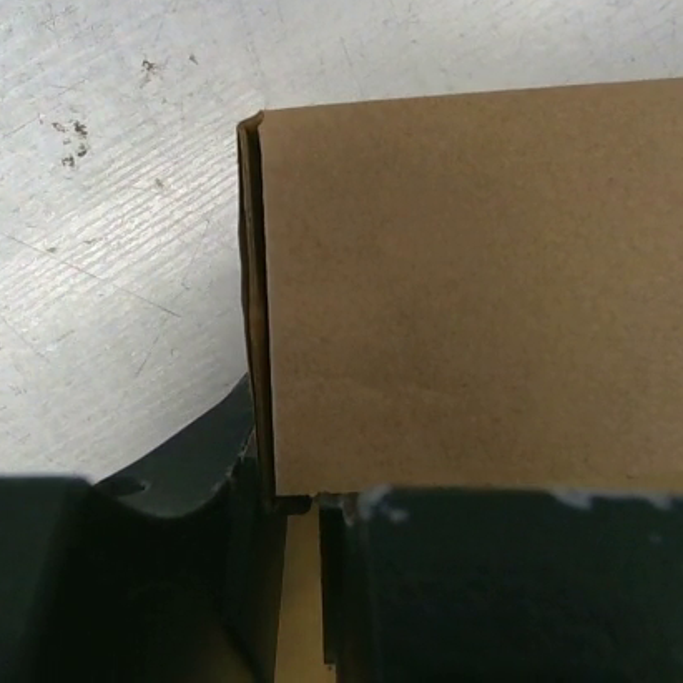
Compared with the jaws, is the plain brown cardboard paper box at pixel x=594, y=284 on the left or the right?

Right!

